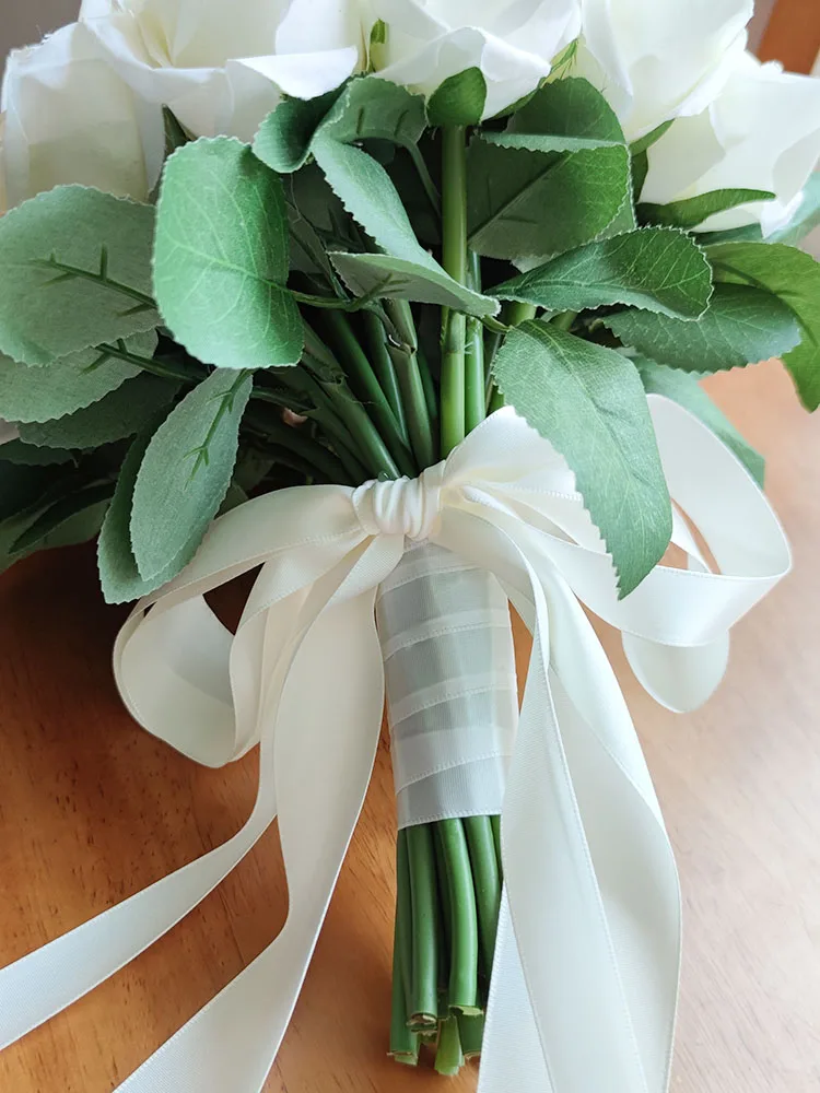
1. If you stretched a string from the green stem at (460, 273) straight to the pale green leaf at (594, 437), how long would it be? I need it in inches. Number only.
2.8
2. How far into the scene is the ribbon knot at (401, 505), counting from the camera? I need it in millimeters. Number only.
470
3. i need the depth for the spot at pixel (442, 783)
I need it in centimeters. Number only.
46.6
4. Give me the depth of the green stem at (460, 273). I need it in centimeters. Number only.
46.1
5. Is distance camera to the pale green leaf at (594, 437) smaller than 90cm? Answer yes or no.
Yes
